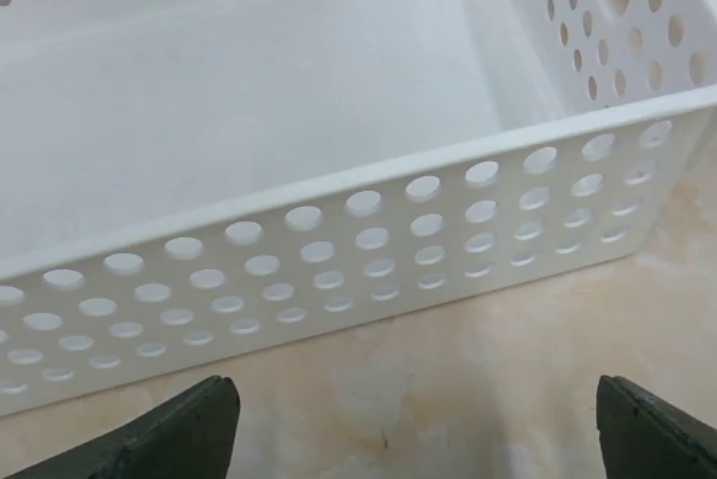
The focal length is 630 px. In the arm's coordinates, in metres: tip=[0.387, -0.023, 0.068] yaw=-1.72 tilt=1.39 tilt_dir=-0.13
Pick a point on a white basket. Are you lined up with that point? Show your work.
White basket: at (147, 168)
Going straight down, the gripper lands at: (428, 457)
Offset right in the image ≈ -0.113 m
Offset up in the image ≈ 0.121 m
Image right, in the arm's axes = (cos(yaw), sin(yaw)) = (cos(-1.72), sin(-1.72)) = (-0.149, -0.989)
Image up, in the arm's axes = (-sin(yaw), cos(yaw)) = (0.989, -0.149)
Move = offset right · image right + offset up · image up = -0.113 · (-0.149, -0.989) + 0.121 · (0.989, -0.149) = (0.137, 0.094) m
New position = tip + move = (0.387, -0.023) + (0.137, 0.094) = (0.524, 0.071) m
Distance to move = √(0.137² + 0.094²) = 0.166 m
Lined up (within 0.02 m)? 0.166 ≥ 0.02, so no
